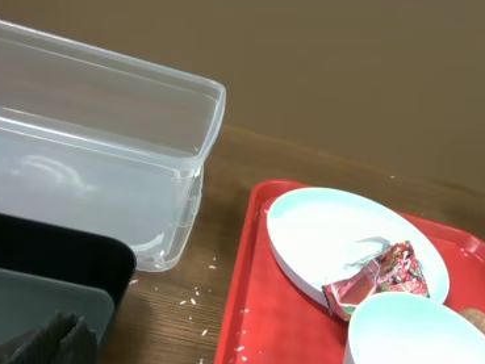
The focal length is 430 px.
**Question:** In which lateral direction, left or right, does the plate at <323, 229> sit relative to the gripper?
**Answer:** Right for the plate at <323, 229>.

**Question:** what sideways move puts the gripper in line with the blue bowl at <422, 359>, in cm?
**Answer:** About 9.0 centimetres right, I think.

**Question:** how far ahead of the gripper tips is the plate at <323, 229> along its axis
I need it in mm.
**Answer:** It's 298 millimetres.

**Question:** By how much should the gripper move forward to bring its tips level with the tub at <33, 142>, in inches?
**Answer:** About 7.2 inches.

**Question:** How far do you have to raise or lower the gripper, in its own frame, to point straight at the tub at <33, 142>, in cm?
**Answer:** Move 2.4 centimetres down.

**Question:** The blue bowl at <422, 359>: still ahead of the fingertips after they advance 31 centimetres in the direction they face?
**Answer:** No

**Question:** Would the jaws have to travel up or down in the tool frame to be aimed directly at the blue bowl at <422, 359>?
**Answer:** It's down.

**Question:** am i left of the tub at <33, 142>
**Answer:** No

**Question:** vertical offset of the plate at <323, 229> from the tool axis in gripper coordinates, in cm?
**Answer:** Shift 16.1 centimetres down.

